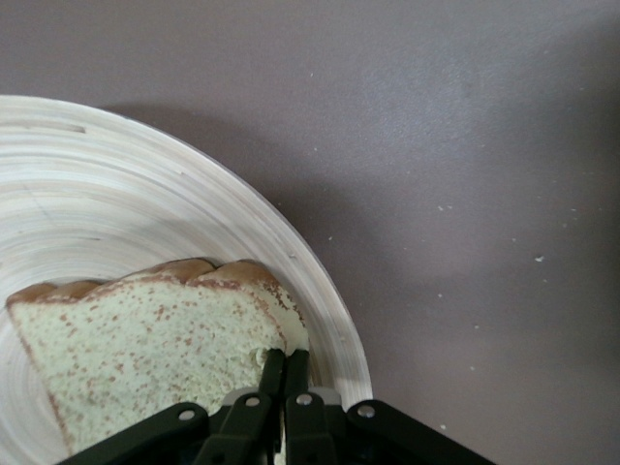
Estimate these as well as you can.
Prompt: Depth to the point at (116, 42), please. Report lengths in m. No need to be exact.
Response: 0.19 meters

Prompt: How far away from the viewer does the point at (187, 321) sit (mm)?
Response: 168 millimeters

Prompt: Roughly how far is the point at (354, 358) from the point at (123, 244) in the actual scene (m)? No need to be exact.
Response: 0.12 meters

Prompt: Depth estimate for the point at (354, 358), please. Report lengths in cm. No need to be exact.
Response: 16 centimeters

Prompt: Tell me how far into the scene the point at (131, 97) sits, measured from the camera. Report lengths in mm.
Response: 192 millimeters

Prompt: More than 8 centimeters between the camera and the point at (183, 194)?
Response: yes

